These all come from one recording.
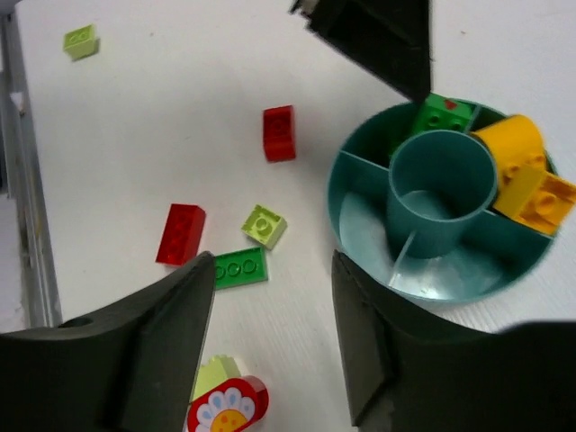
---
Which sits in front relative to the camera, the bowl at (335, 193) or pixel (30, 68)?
The bowl at (335, 193).
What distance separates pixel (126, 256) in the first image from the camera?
38.8 centimetres.
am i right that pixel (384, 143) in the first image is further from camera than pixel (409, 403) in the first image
Yes.
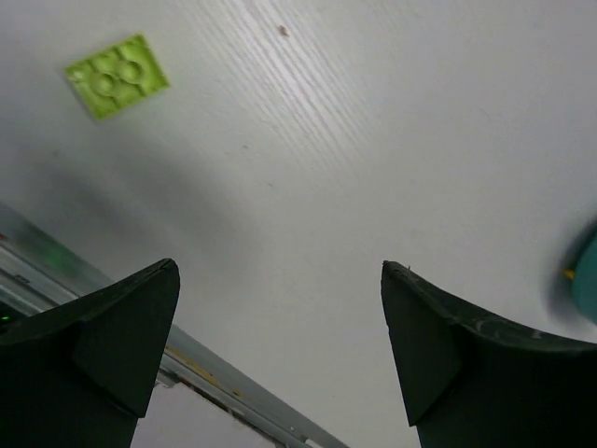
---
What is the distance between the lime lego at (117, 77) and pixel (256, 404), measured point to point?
30.7 centimetres.
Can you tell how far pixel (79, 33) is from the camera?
20.8 centimetres.
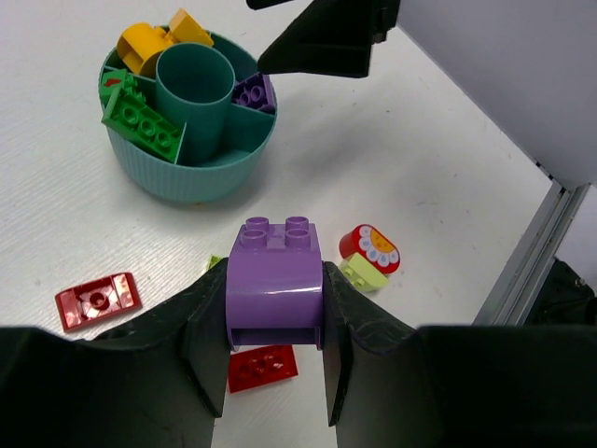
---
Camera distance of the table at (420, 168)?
49.7 centimetres.
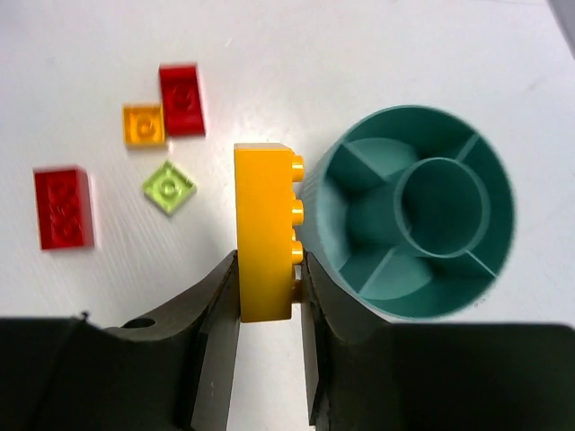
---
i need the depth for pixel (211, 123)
31.5 centimetres.
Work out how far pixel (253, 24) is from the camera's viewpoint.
32.7 centimetres.
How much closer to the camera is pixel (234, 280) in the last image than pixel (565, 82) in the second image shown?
20.4 centimetres.
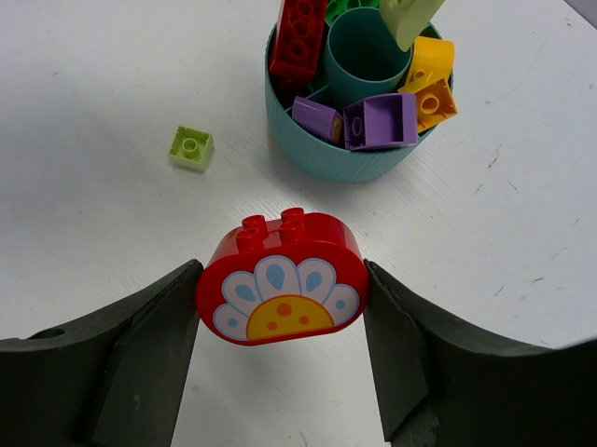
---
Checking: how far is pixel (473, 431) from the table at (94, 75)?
42.1 centimetres.
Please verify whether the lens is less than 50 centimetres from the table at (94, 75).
Yes.
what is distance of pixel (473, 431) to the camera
6.1 centimetres.
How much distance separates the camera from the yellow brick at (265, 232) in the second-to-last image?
12.4 centimetres.
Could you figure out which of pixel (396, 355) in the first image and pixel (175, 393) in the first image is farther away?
Pixel (175, 393) in the first image.
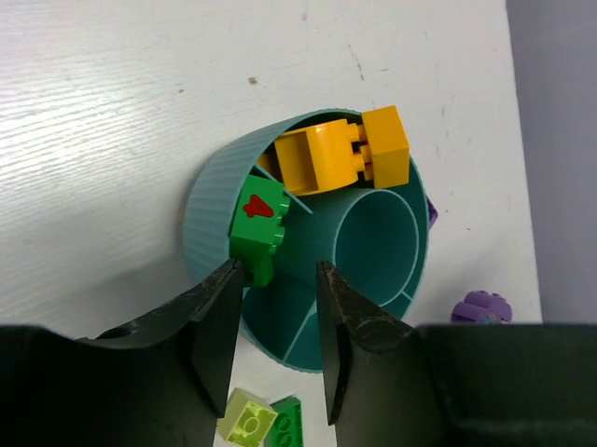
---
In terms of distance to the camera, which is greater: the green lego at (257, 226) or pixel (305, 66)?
Pixel (305, 66).
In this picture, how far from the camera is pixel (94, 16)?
21.0 centimetres.
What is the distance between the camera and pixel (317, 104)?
30.4 centimetres.
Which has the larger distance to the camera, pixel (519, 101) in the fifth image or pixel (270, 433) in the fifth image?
Pixel (519, 101) in the fifth image.
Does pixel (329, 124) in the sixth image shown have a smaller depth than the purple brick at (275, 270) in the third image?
No.
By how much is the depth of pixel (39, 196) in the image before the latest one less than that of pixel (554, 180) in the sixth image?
20.4 centimetres.
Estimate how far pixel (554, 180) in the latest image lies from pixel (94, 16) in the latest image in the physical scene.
60.1 centimetres.
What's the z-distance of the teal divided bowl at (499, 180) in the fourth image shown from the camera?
25.0 centimetres.
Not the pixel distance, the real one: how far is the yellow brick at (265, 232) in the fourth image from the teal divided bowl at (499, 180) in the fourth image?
20.6 centimetres.
